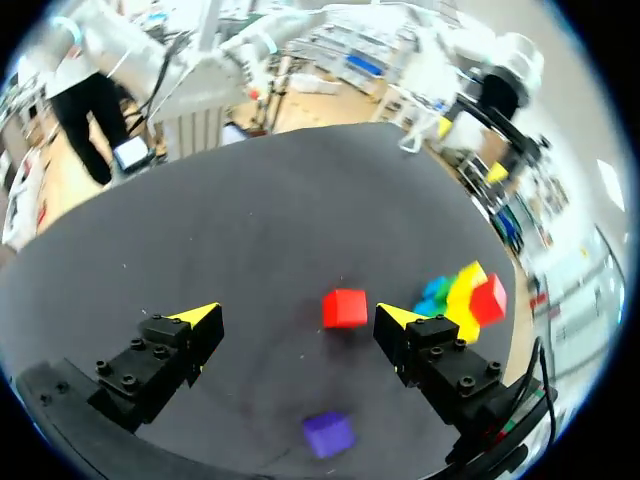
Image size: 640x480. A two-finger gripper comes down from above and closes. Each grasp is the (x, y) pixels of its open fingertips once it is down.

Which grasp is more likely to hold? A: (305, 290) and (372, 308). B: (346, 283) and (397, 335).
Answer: A

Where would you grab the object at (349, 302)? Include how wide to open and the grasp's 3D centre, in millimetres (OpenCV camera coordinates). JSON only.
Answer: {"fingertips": [[312, 279], [368, 341]], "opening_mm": 82, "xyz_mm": [32, 74, 186]}

